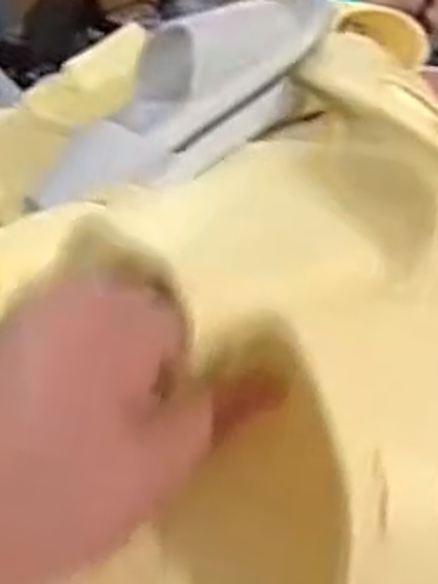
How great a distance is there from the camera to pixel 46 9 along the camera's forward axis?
1.288 m

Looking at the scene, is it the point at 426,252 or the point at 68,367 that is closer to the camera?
the point at 68,367

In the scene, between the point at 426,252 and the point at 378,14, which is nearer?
the point at 426,252

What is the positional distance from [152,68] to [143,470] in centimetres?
51.9

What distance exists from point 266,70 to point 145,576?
0.510 m

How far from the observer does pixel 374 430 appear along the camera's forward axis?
0.303 metres

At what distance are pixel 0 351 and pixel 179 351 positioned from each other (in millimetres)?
57

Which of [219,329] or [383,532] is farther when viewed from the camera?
[219,329]

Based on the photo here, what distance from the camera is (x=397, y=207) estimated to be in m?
0.392

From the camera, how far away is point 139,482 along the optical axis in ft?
1.090

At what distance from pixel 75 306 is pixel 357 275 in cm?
10.2

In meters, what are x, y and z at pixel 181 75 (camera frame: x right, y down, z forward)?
(-0.028, -0.162, 0.766)

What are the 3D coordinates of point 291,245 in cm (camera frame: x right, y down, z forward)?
(2.6, -1.7, 37.2)

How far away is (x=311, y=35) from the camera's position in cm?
79.4

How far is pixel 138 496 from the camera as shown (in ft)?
1.091

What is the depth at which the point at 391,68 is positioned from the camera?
0.727 m

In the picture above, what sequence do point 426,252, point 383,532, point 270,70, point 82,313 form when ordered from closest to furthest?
point 383,532, point 82,313, point 426,252, point 270,70

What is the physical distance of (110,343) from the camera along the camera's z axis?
331 mm

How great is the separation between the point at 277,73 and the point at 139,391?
0.496 m

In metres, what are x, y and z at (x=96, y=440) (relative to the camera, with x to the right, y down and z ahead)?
(-0.038, 0.046, 0.328)

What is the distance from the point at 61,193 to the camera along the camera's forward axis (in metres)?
0.770

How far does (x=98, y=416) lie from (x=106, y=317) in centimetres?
3.1

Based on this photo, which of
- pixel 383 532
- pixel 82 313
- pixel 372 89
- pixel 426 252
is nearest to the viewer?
pixel 383 532
